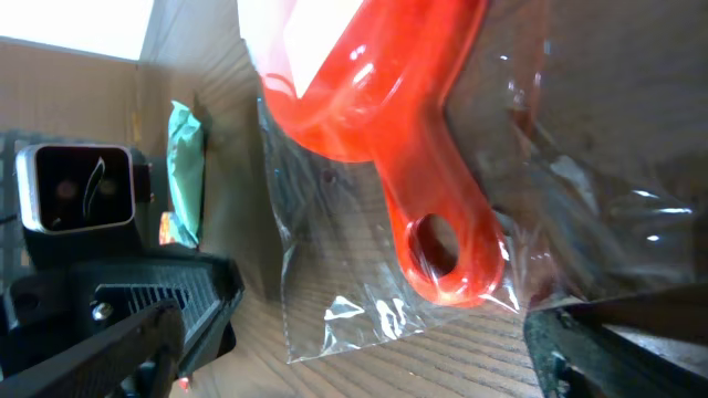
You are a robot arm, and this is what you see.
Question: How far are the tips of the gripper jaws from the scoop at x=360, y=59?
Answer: About 3.5 in.

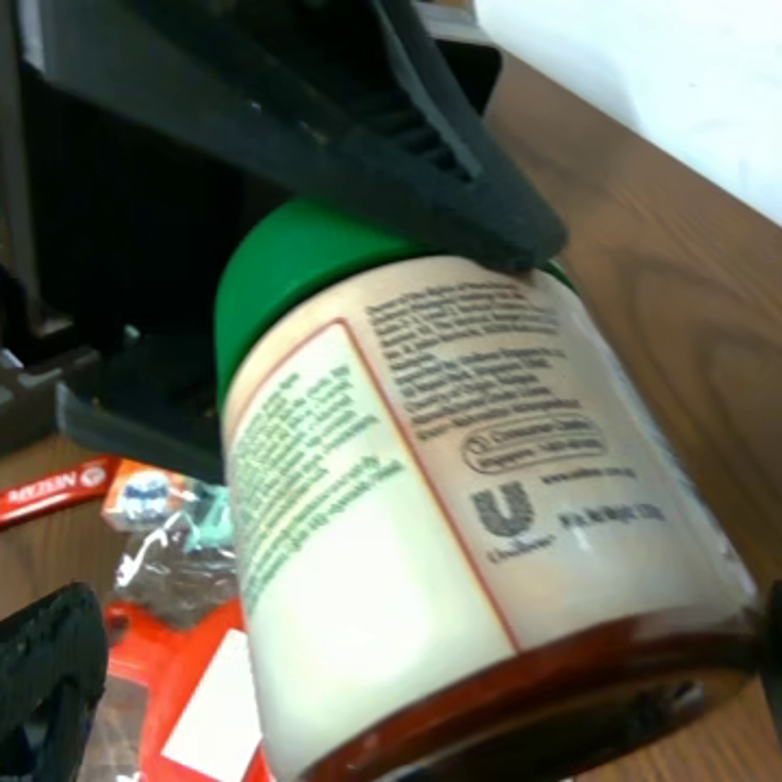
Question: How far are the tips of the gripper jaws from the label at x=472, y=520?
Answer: About 1.1 in.

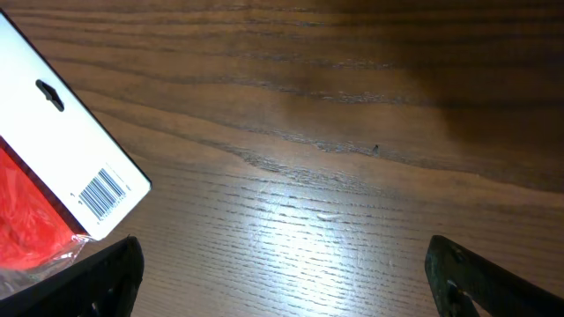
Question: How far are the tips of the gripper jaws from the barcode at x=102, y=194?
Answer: About 6.4 in.

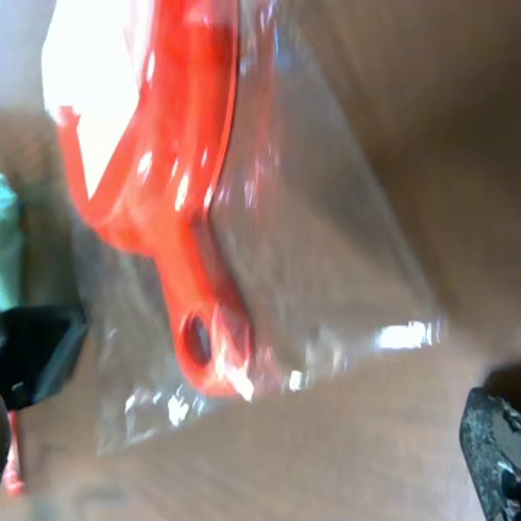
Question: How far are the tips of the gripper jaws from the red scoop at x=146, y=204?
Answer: About 4.2 in.

